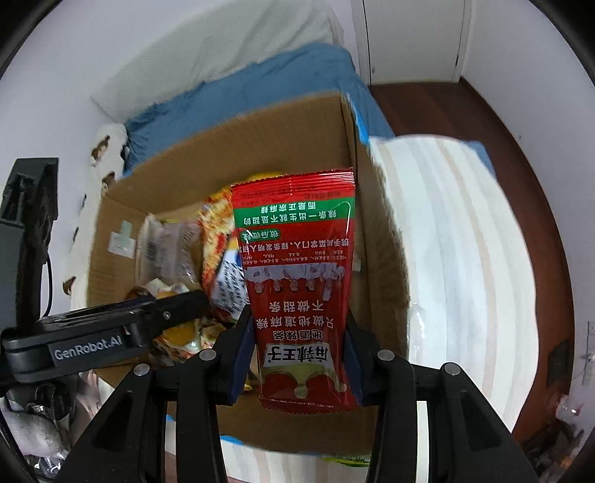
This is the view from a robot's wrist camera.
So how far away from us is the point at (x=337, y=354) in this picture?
96 mm
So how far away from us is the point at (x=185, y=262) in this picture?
232 mm
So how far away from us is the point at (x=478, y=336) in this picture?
162 mm
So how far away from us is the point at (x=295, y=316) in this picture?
97 mm
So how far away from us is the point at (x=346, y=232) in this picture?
88 mm
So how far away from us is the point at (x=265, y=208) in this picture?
89 mm
